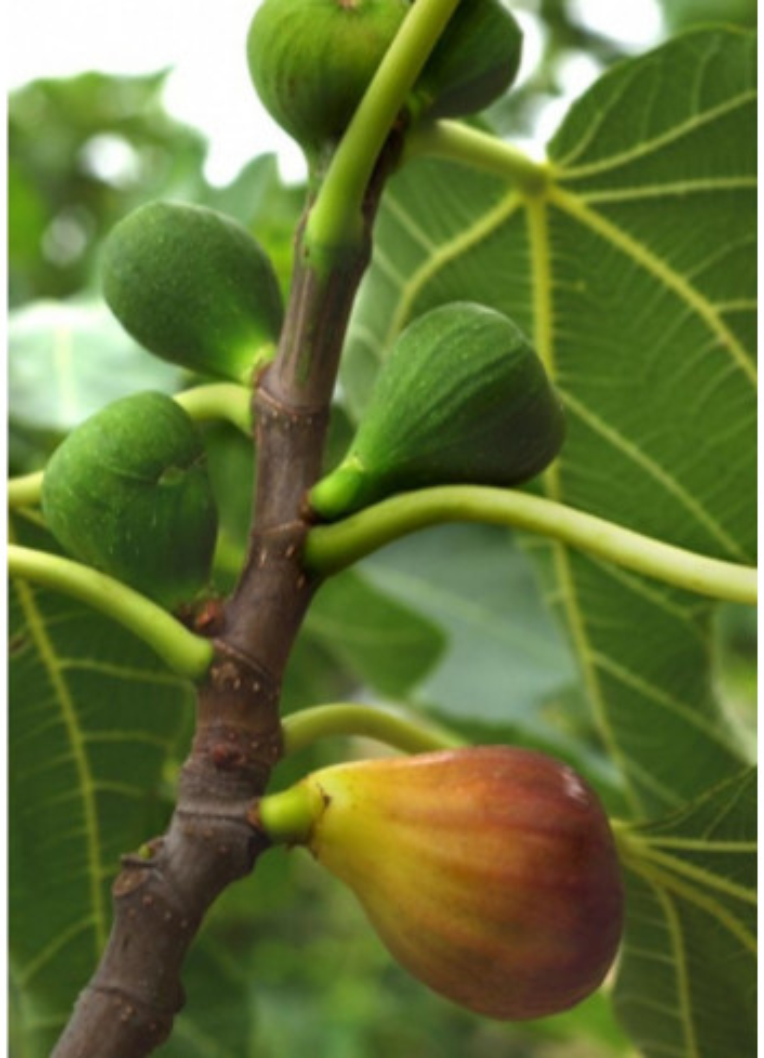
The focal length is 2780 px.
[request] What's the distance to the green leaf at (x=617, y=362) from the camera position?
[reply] 0.586 metres
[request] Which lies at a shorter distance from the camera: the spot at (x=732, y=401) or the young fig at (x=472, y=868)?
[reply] The young fig at (x=472, y=868)
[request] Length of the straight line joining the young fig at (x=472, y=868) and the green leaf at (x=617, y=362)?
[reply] 0.186 metres
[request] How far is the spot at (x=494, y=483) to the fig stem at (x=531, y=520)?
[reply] 0.015 metres
